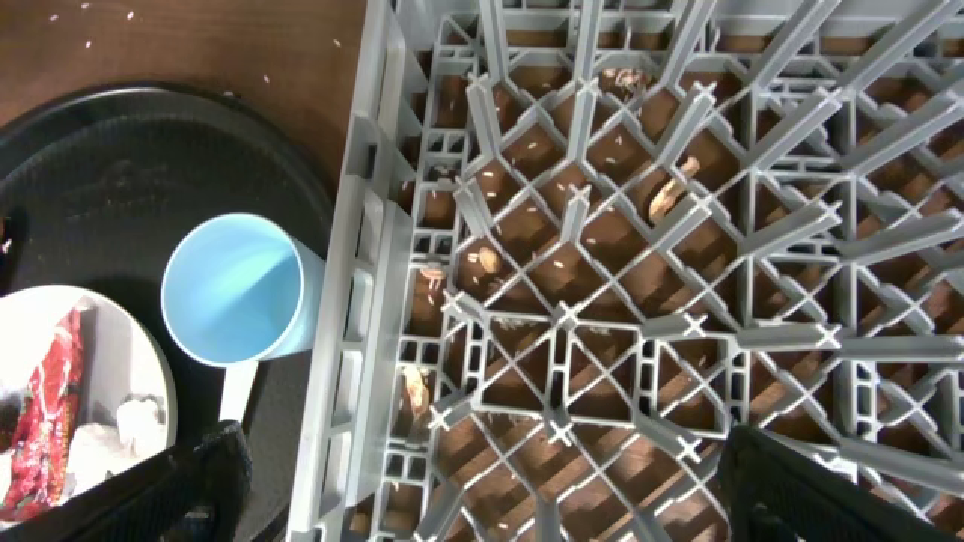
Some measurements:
To place the red wrapper at the cup, the robot would have to move it horizontally to the right in the image.
Increasing the gripper's distance from the black tray at pixel (136, 158) requires a lateral move to the right.
For the cup versus the black tray at pixel (136, 158) in the camera frame, the vertical direction is down.
The vertical direction in the picture that takes the red wrapper to the cup is up.
